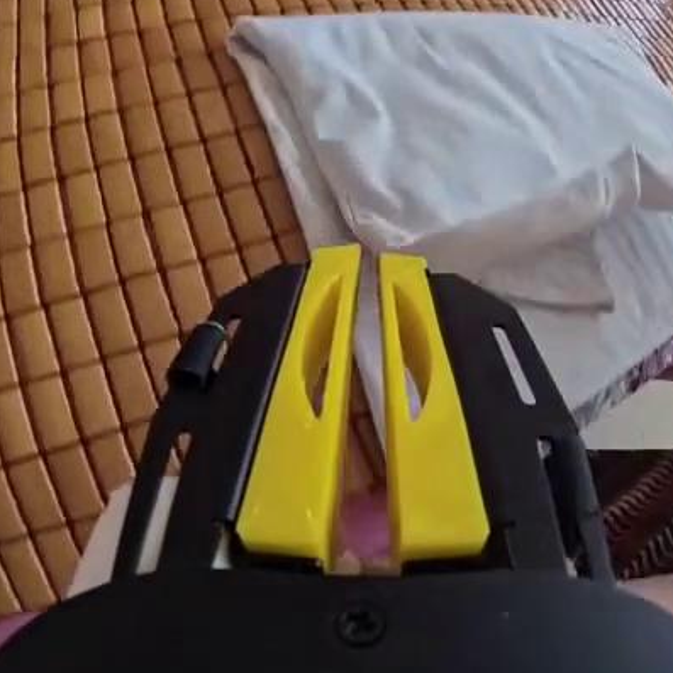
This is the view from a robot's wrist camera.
estimated depth of pixel (438, 63) (cm)	38.2
closest to lens, pixel (21, 541) or pixel (173, 202)	pixel (21, 541)
pixel (577, 83) z-depth (cm)	43.1
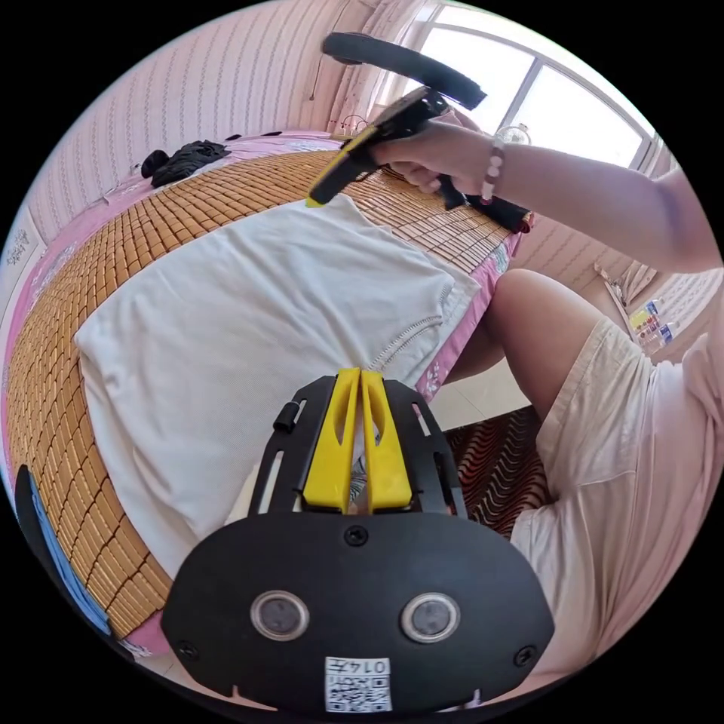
estimated depth of pixel (352, 363) (cm)	20.8
closest to lens, pixel (404, 191) or pixel (207, 364)	pixel (207, 364)
pixel (337, 241) z-depth (cm)	29.2
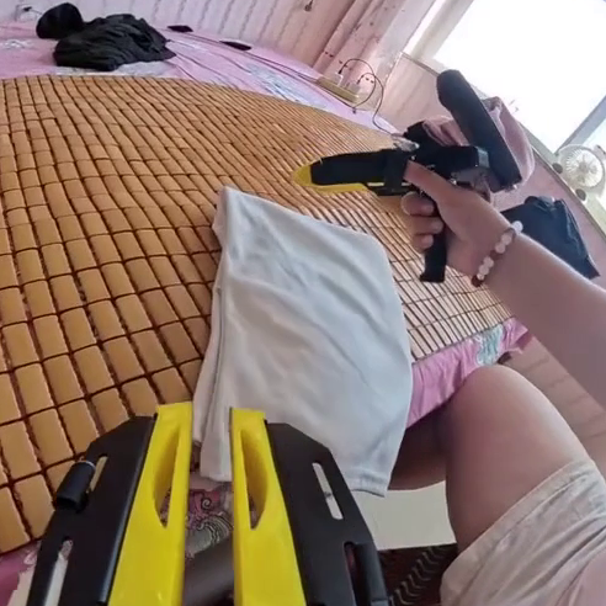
estimated depth of pixel (517, 432) (cm)	40.8
closest to lens, pixel (47, 431) or pixel (137, 402)	pixel (47, 431)
pixel (57, 372) z-depth (cm)	21.9
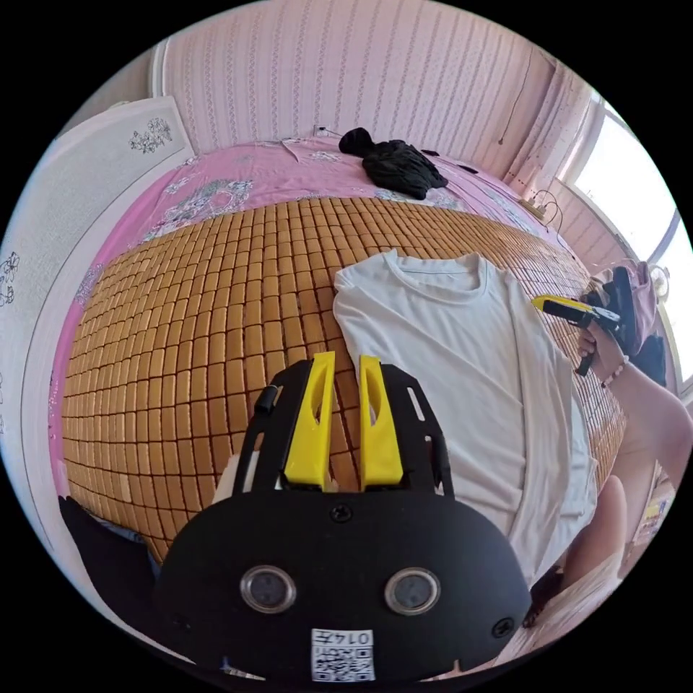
estimated depth of pixel (264, 335) (cm)	25.3
closest to lens, pixel (357, 247) or pixel (299, 291)	pixel (299, 291)
pixel (305, 312) z-depth (cm)	27.2
